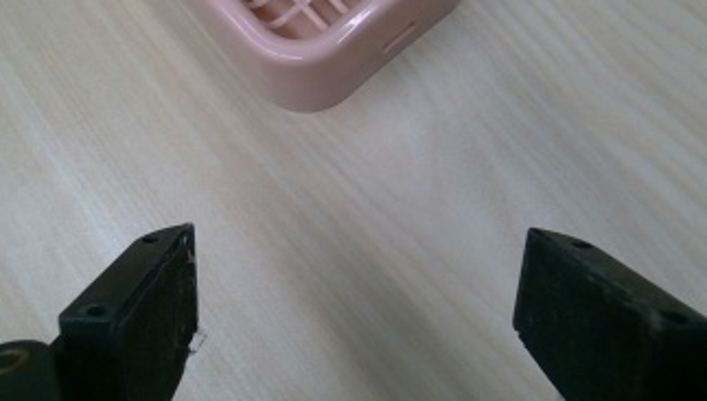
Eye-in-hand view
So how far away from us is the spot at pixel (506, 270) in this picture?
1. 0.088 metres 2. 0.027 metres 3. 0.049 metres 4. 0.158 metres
4
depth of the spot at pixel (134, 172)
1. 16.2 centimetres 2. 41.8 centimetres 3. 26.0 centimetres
1
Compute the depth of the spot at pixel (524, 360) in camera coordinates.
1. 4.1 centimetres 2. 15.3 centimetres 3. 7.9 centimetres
2
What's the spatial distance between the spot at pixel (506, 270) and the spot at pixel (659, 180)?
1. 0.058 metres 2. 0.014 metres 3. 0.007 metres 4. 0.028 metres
1
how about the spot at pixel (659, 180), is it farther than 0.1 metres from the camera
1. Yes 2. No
1
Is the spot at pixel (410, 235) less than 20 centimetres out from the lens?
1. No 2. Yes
2
